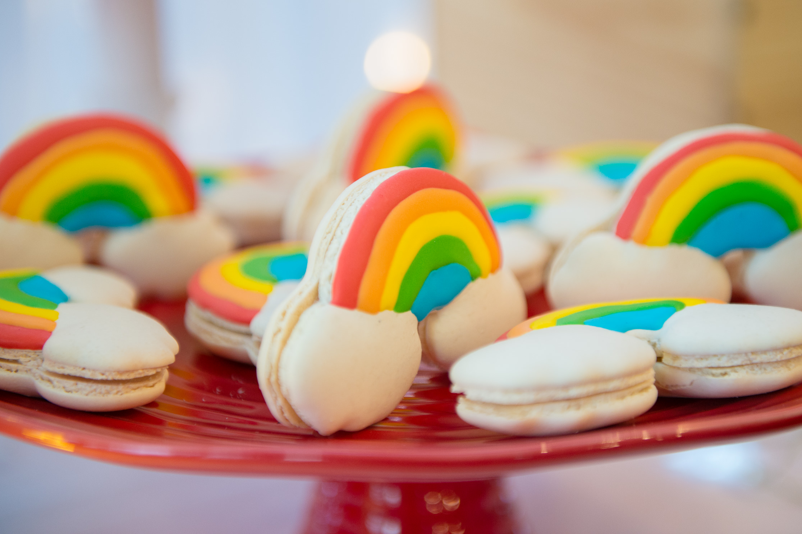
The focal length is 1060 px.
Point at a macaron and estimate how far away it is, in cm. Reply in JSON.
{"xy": [385, 300], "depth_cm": 20.2}
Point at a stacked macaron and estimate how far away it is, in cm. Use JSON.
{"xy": [624, 357], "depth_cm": 18.9}
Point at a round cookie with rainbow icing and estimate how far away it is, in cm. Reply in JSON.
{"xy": [731, 219], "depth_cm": 24.5}
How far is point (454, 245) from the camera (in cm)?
21.9
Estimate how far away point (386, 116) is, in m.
0.322
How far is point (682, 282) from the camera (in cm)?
24.2
